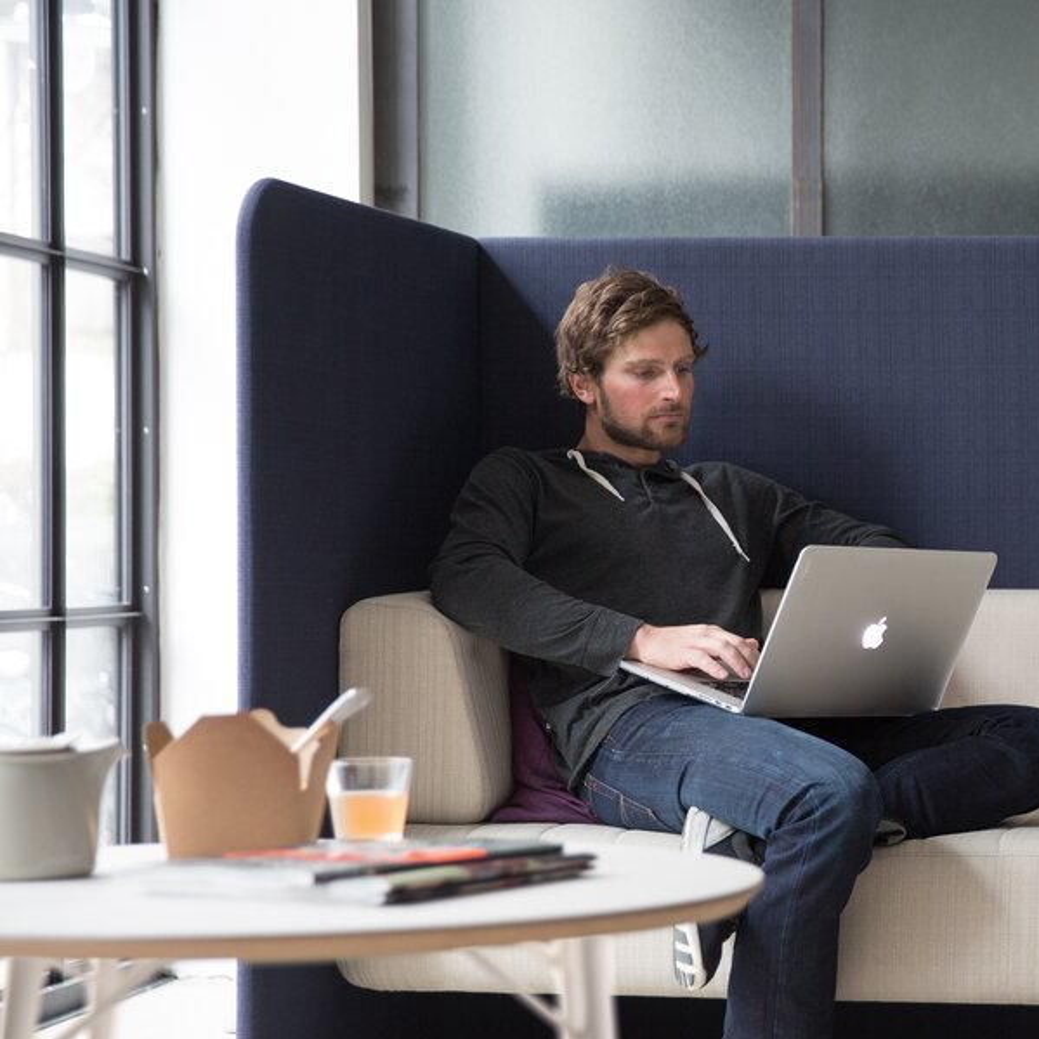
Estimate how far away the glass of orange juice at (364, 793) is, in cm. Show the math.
Opposite edges: (327, 798), (410, 798)
Actual span ≈ 11.0 cm
Span in the image = 410 − 327 = 83 px
Focal length ≈ 4880 px
Distance = focal length × actual span ÷ span in the image = 4880 × 11.0 ÷ 83 = 646.7 cm
